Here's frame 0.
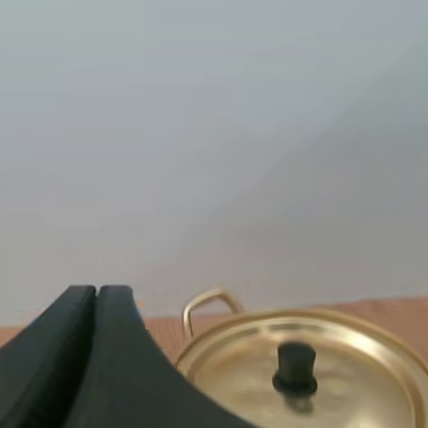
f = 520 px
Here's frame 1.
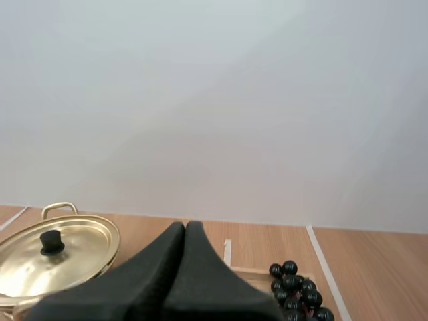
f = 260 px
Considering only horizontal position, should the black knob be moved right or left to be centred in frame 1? right
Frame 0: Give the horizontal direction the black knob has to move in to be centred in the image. left
